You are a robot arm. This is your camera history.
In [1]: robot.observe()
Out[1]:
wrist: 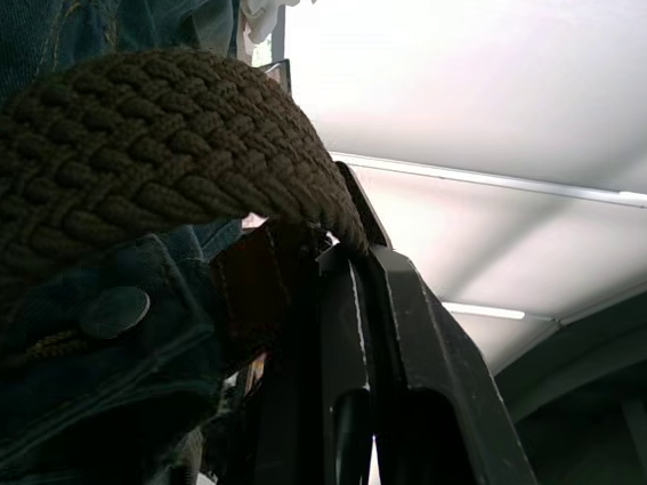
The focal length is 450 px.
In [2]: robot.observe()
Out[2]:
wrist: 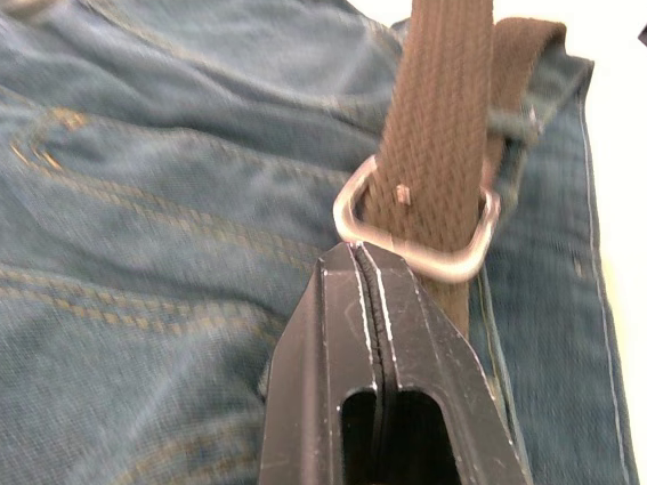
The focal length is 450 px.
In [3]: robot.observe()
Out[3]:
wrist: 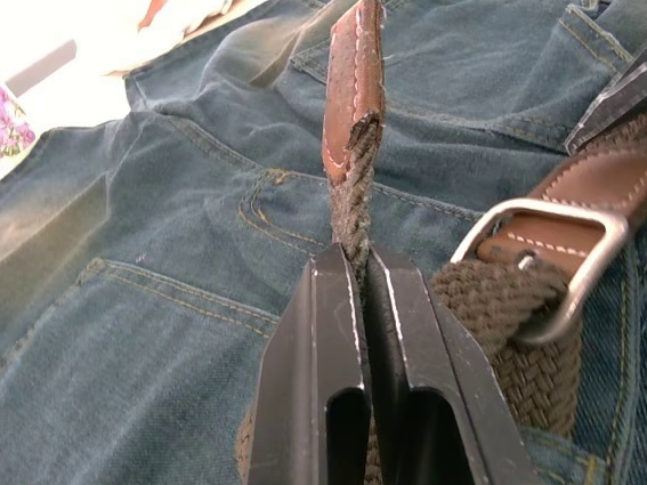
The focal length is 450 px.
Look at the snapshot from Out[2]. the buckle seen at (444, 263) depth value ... 10.4 centimeters
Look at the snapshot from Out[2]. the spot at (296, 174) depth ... 16.1 centimeters
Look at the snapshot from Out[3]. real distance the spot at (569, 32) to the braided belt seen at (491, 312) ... 17.1 centimeters
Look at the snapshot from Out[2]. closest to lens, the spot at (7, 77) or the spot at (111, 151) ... the spot at (111, 151)
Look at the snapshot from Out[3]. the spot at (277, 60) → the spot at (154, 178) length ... 13.3 centimeters
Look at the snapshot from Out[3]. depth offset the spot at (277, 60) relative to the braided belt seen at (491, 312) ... 22.1 centimeters
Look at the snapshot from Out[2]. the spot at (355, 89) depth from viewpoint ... 21.7 centimeters
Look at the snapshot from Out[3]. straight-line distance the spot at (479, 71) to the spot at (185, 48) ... 31.6 centimeters
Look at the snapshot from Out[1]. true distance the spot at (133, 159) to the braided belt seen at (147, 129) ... 0.5 centimeters
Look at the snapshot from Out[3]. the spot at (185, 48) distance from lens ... 44.2 centimeters
